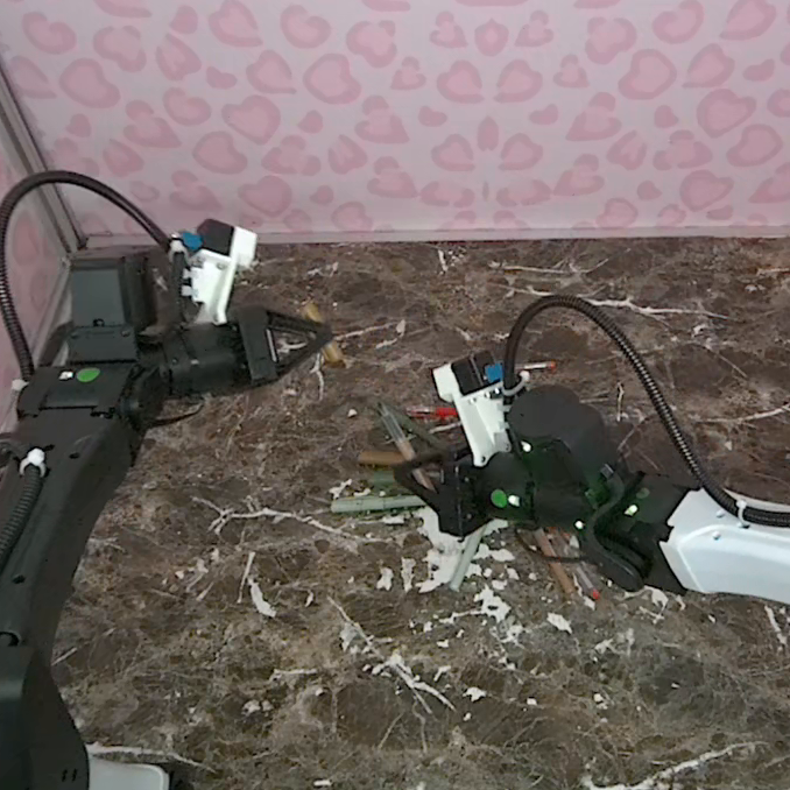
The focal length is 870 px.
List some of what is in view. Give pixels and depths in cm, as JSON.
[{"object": "green pen", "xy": [452, 449], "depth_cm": 75.4}, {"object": "green pen", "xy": [364, 502], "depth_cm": 96.3}]
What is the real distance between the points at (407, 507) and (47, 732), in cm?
55.8
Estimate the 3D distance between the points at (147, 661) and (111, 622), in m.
0.058
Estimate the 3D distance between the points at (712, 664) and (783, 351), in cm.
42.2
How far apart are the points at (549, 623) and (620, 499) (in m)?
0.289
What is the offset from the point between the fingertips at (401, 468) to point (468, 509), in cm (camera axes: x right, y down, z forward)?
6.1, 1.9, -8.4
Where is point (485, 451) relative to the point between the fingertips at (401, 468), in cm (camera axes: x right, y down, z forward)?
7.5, -2.8, -7.4
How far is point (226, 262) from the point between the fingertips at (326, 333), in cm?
11.2
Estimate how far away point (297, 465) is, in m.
1.003
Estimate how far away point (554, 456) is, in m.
0.651
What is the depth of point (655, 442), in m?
1.021
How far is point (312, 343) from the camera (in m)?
0.771
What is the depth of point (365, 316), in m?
1.149
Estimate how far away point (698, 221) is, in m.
1.262
